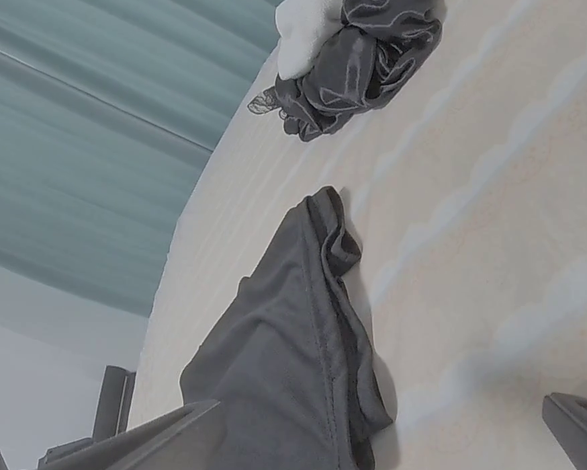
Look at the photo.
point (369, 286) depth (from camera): 0.203 m
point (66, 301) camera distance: 2.495 m
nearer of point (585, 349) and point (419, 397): point (585, 349)
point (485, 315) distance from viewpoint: 0.124 m
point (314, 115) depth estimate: 0.353 m
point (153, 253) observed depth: 2.339 m
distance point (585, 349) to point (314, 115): 0.323 m
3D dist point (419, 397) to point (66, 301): 3.000 m
